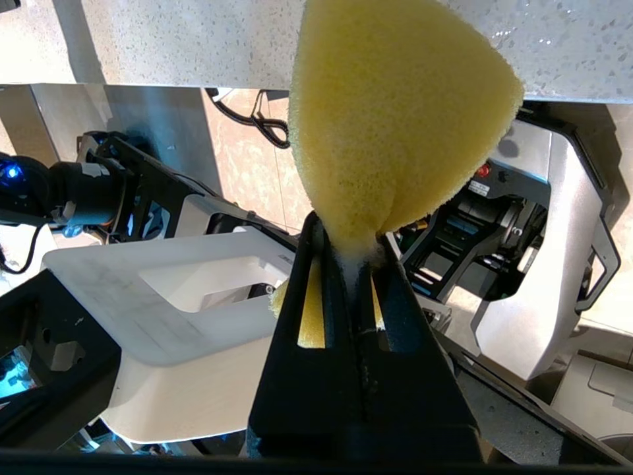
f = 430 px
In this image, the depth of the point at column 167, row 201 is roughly 54.6 cm.
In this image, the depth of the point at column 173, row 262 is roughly 34.1 cm.
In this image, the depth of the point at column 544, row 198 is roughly 83.4 cm.
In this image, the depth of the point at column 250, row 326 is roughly 29.8 cm.
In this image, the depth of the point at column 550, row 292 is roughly 89.3 cm.
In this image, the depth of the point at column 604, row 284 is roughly 84.8 cm.
